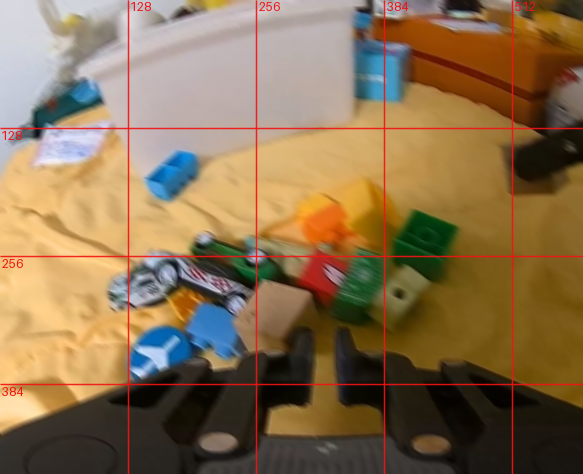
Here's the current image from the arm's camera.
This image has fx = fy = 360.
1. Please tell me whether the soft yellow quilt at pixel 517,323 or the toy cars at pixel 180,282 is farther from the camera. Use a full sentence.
Comparing the soft yellow quilt at pixel 517,323 with the toy cars at pixel 180,282, the object at greater depth is the toy cars.
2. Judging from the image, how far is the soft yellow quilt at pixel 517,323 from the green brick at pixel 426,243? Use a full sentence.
The vector from the soft yellow quilt at pixel 517,323 to the green brick at pixel 426,243 has a length of 69 mm.
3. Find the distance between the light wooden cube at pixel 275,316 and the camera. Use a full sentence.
The light wooden cube at pixel 275,316 is at a depth of 157 mm.
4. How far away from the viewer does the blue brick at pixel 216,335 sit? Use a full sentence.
Looking through the camera, the blue brick at pixel 216,335 is about 169 mm away.
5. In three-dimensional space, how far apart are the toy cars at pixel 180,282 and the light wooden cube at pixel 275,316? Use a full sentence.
The distance of the toy cars at pixel 180,282 from the light wooden cube at pixel 275,316 is about 73 mm.
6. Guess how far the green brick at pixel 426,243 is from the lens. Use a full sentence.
The scene depth at the green brick at pixel 426,243 is 192 mm.
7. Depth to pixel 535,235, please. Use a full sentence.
The image puts pixel 535,235 at a depth of 201 mm.
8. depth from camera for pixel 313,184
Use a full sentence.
The range from the camera to pixel 313,184 is 285 mm.
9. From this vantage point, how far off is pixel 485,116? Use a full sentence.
By my estimate, pixel 485,116 is 330 mm from the camera.
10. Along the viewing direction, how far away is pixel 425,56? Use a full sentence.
By my estimate, pixel 425,56 is 429 mm from the camera.
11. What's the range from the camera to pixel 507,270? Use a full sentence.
From the lens, pixel 507,270 is about 187 mm away.
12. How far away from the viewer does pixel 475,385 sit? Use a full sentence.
Along the camera's viewing axis, pixel 475,385 is 74 mm out.
